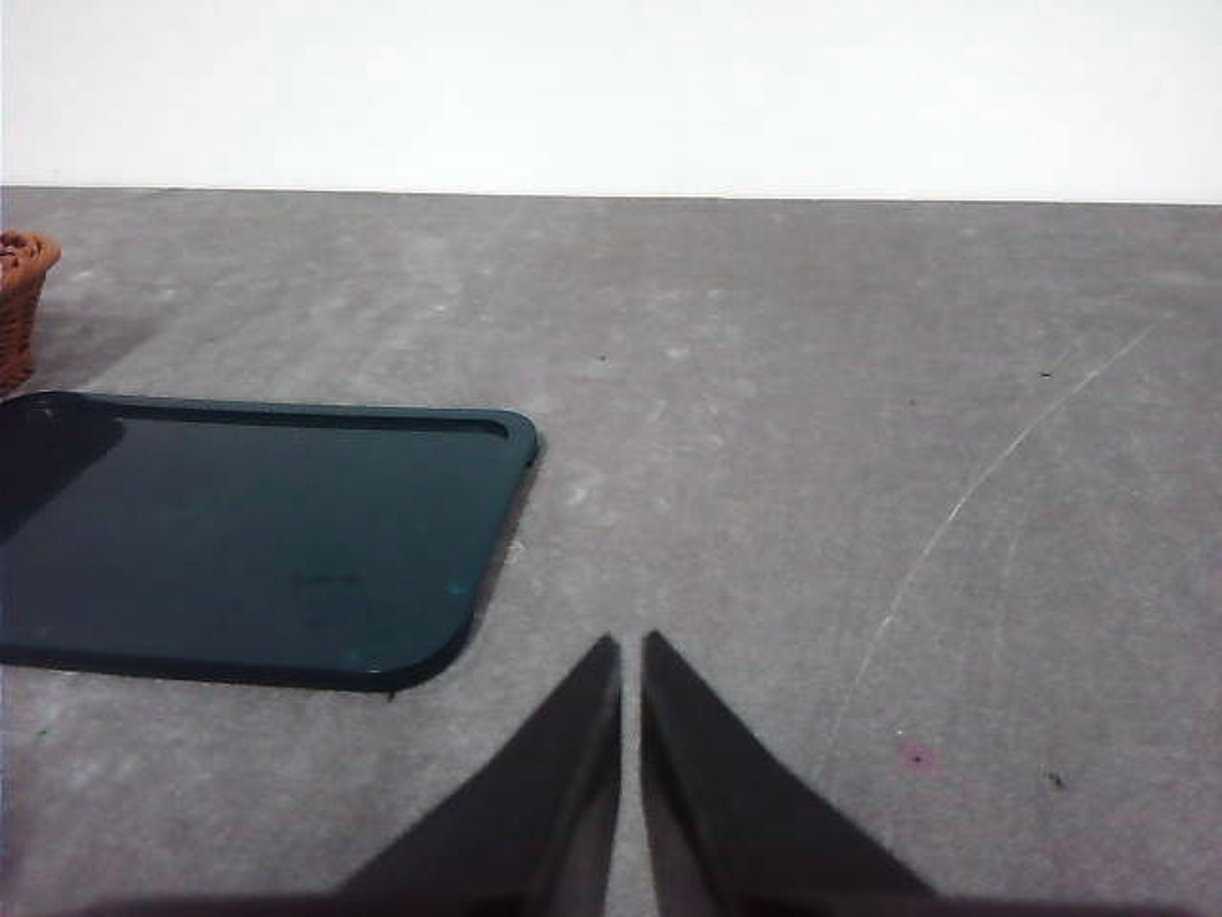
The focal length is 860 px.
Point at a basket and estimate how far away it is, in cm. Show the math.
Pixel: (21, 295)
Endpoints: (30, 232), (30, 379)
Size in pixels = 379 - 232 = 147 px
True size ~ 7.7 cm
Distance from the camera = focal length * true size / size in pixels = 860 * 7.7 / 147 = 45.0 cm
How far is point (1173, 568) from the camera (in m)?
0.311
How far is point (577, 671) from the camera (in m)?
0.108
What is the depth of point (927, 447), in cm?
38.1
